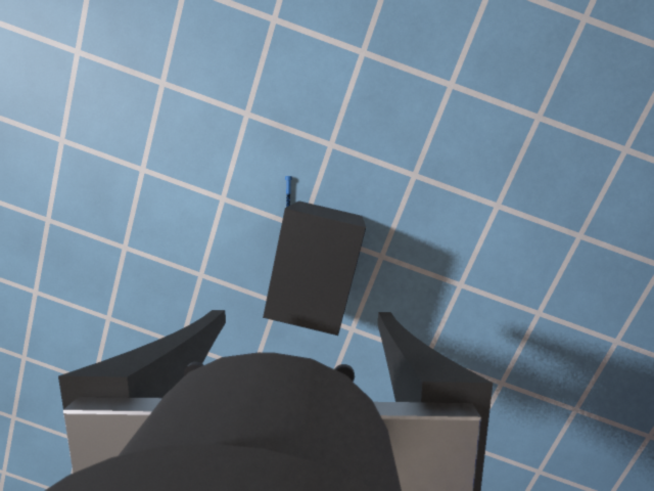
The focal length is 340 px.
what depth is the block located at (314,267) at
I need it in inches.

Looks like 7.3 in.

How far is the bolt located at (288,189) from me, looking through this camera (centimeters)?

Close to 22.8 cm.

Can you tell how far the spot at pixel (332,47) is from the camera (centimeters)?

Looks like 21.2 cm.

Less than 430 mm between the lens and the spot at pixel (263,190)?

yes

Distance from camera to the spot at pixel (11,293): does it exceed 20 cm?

yes

